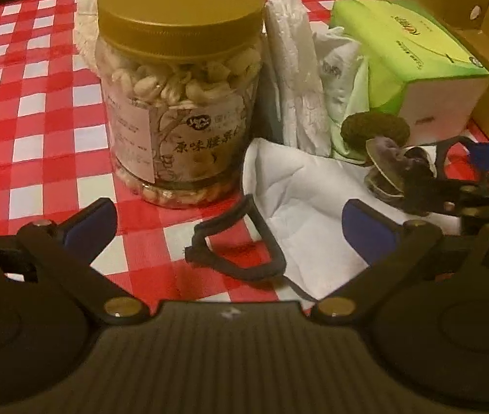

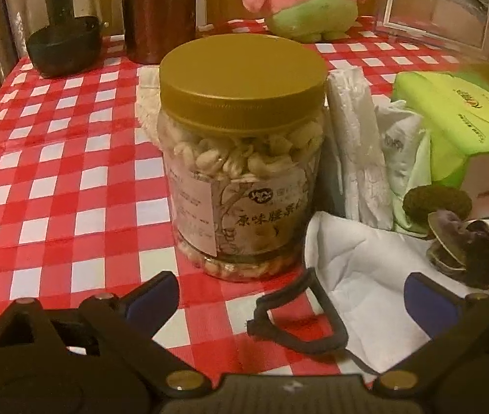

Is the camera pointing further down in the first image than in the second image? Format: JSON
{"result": "yes"}
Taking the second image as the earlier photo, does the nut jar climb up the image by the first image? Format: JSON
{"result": "yes"}
